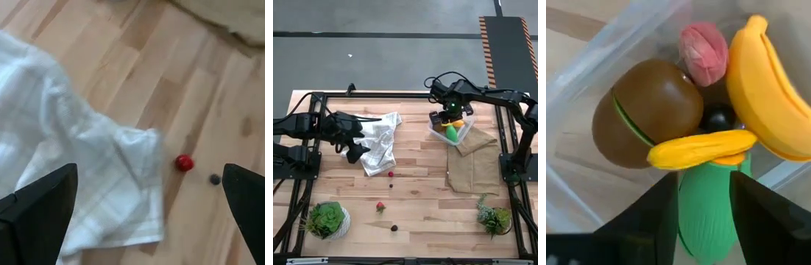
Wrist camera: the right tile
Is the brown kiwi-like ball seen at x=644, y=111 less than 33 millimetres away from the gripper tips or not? No.
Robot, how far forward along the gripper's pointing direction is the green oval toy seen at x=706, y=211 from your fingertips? About 2.5 centimetres.
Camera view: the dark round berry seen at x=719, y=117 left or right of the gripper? Right.
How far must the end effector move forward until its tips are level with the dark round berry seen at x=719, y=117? About 4.8 centimetres.
